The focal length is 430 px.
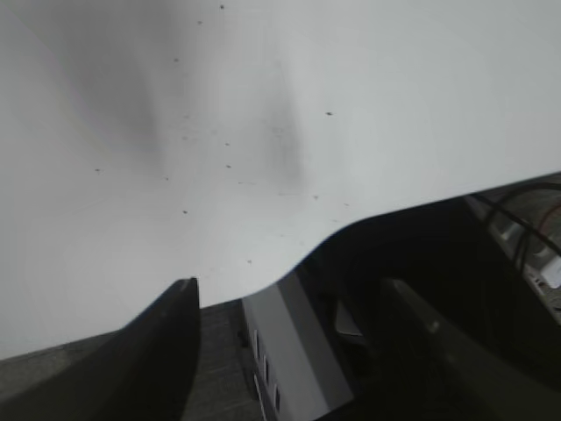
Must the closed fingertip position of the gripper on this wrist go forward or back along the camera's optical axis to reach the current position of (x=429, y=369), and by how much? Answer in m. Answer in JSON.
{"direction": "back", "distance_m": 0.036}

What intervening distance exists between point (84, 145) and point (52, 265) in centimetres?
5.2

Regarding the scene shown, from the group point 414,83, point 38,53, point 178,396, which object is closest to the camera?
point 178,396

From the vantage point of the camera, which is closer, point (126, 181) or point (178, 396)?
point (178, 396)

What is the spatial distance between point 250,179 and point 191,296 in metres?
0.08

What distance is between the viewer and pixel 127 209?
175mm

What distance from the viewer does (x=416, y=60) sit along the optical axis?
177 mm

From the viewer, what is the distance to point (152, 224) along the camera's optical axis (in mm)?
179

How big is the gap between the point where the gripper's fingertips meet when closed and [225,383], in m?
0.86

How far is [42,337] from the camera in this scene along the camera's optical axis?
0.19 m

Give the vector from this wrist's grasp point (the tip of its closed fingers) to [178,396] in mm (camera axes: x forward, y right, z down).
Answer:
(-20, -26, 15)

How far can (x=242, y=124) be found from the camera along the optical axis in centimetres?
17.3

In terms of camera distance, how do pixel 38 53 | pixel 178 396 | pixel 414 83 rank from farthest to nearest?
1. pixel 414 83
2. pixel 38 53
3. pixel 178 396

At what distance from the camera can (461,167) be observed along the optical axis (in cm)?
19.6

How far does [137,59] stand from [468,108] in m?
0.14

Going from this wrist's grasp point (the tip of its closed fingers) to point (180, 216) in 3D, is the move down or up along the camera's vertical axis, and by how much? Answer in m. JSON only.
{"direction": "up", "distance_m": 0.023}

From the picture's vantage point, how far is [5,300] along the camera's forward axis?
178 mm

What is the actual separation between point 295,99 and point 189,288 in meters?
0.09

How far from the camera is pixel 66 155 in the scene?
0.541ft

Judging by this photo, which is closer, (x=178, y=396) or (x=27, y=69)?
(x=178, y=396)

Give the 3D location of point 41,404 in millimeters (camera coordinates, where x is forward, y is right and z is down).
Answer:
(64, -35, 31)

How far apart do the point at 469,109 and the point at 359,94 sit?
0.166 ft

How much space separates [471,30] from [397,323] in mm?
133

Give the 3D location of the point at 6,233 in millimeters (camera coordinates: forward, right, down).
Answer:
(170, -107, 15)

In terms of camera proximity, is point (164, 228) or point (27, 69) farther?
point (164, 228)

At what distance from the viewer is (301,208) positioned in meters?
0.19

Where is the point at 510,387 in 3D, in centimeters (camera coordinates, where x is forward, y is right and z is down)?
(7.0, 3.7, 3.1)
